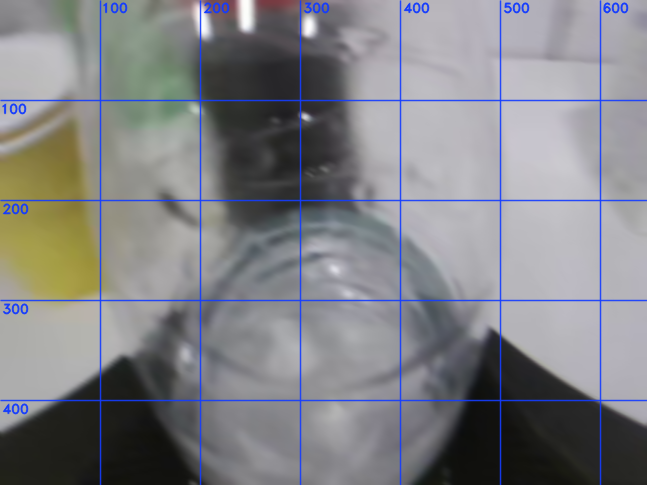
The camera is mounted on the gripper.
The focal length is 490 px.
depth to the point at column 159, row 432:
74 millimetres
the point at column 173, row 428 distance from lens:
81 millimetres
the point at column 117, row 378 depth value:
81 millimetres
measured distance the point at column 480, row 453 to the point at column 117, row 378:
58 millimetres
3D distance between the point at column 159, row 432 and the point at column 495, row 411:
49 millimetres
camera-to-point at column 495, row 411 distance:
72 millimetres
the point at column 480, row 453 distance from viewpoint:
76 millimetres
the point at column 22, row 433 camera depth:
66 millimetres
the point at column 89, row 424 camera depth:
68 millimetres
